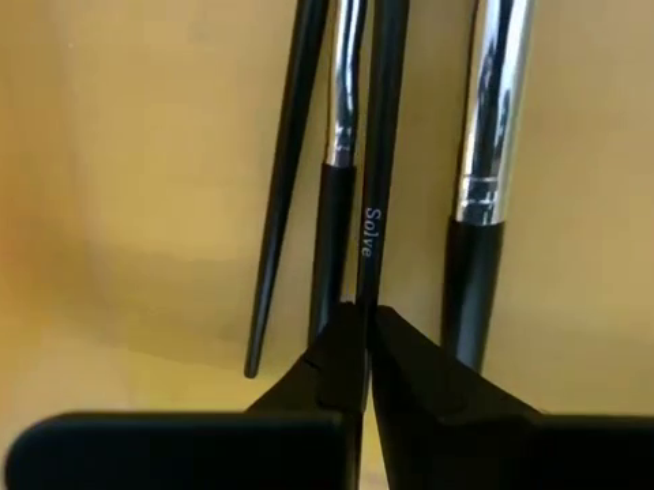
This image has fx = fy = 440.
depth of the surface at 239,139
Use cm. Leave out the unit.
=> 10.3
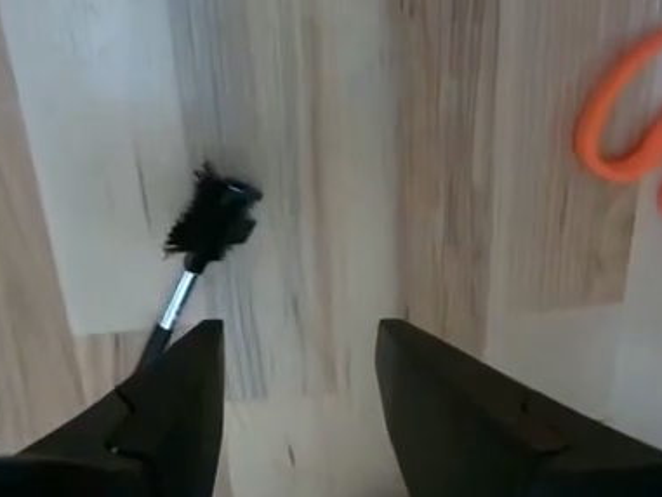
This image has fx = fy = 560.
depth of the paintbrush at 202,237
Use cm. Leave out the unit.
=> 16.0
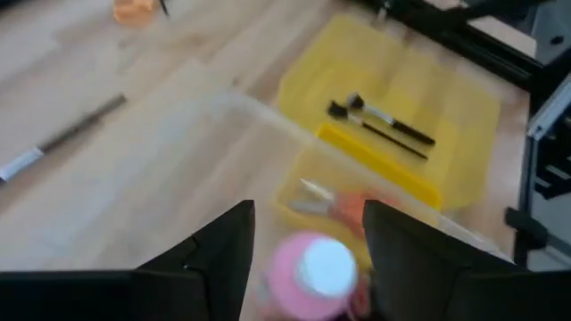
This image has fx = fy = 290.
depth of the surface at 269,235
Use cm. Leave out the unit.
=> 31.1
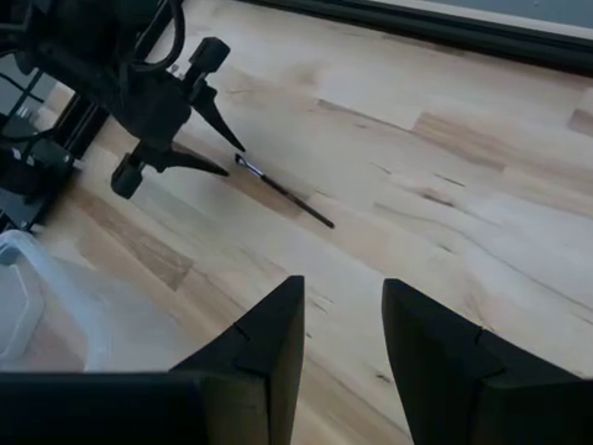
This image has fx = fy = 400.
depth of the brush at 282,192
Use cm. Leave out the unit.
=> 42.3
